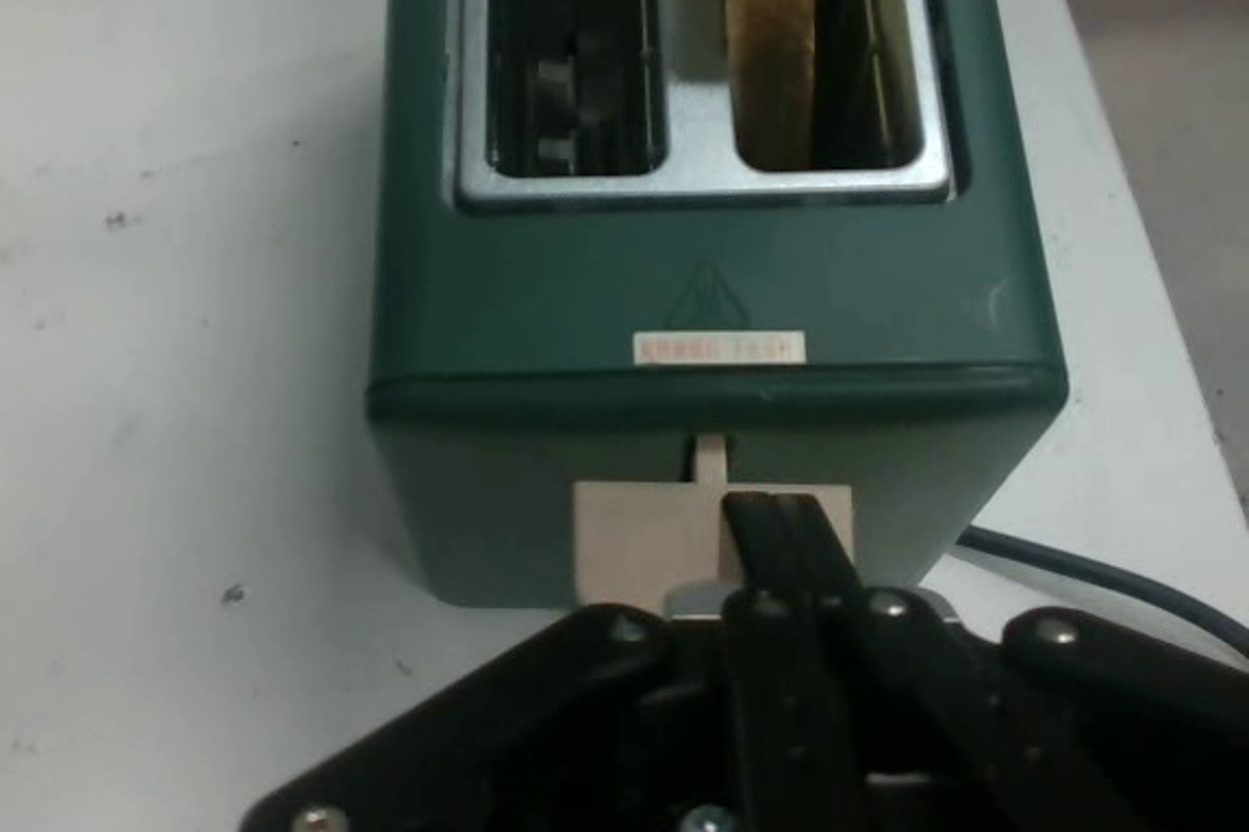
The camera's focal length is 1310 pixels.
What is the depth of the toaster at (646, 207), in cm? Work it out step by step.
Physical size ≈ 12.3 cm
Opposite edges: (381, 207), (1032, 207)
Apparent size = 1032 - 381 = 651 px
Distance = focal length * physical size / apparent size = 1310 * 12.3 / 651 = 24.8 cm
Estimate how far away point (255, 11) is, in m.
0.48
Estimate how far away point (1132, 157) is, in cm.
114.9
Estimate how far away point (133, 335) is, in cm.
42.0
